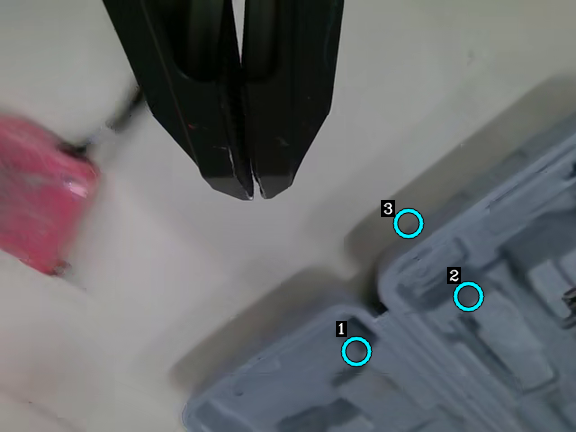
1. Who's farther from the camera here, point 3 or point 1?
Point 1
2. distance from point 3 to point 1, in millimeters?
75 millimeters
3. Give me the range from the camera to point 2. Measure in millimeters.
163 millimeters
